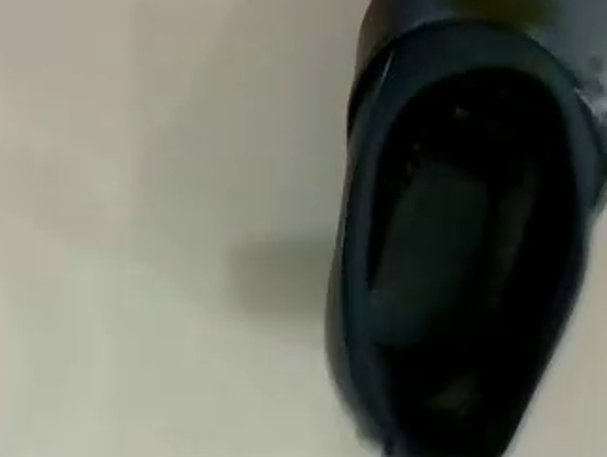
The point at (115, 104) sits 26.4 cm from the camera.
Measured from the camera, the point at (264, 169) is 26.4 cm away.
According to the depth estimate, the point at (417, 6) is 16.2 cm from the camera.
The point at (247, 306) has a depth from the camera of 27.7 cm.
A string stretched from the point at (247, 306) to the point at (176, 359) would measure 4.1 cm.
